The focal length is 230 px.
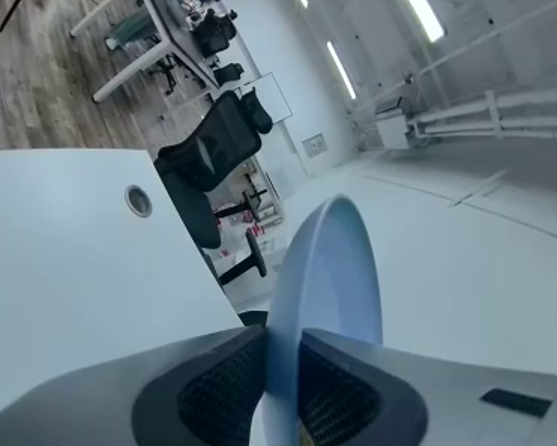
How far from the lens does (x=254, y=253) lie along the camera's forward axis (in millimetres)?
1129

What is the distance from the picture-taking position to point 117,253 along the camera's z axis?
28.6 cm

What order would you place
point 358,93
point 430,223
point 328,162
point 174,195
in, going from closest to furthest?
1. point 174,195
2. point 430,223
3. point 358,93
4. point 328,162

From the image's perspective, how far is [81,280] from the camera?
21.4 centimetres

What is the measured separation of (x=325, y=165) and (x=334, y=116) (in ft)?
3.94

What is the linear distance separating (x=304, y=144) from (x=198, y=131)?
4.28m

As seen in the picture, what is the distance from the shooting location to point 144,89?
2.14m

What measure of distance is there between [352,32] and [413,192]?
12.596ft

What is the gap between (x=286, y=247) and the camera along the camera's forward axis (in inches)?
57.26

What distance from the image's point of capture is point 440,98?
99.50 inches

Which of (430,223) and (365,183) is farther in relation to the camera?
(365,183)

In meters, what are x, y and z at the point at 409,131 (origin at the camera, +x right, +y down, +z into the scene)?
(1.889, -1.314, 2.898)

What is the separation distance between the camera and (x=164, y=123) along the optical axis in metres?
2.36

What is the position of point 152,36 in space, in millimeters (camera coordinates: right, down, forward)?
(-1965, -2933, 2664)

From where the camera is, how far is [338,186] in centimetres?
360.0

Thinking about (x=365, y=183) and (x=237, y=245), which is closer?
(x=237, y=245)

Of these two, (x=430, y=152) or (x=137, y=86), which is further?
(x=430, y=152)

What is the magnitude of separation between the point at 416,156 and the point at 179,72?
3970 mm

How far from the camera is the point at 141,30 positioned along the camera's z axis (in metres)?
1.67

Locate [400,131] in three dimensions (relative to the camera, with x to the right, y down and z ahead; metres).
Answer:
(1.834, -1.371, 3.058)

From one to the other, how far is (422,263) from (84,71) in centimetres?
272.6

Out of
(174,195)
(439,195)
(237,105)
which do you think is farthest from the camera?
(439,195)

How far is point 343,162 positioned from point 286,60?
2.79 m
